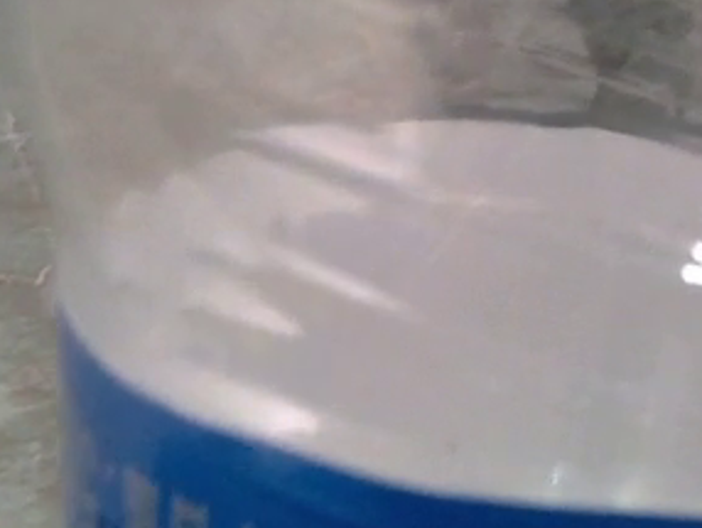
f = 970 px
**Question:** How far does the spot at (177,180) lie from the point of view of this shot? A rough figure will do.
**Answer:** 95 millimeters

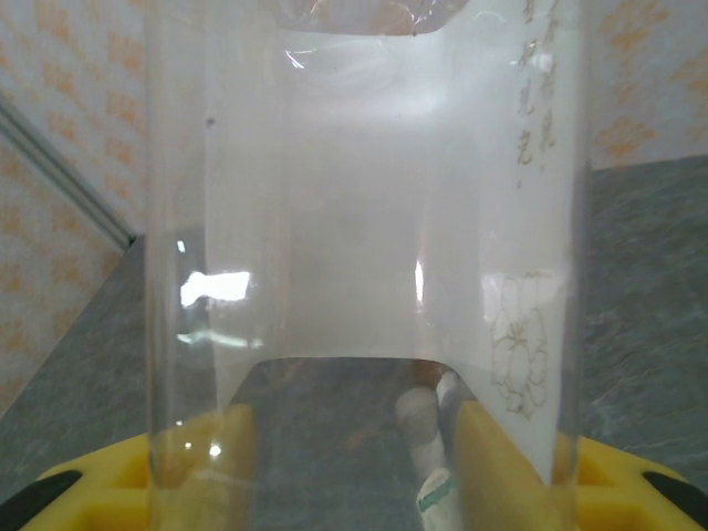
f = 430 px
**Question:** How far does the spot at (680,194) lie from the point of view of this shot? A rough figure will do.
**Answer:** 446 millimeters

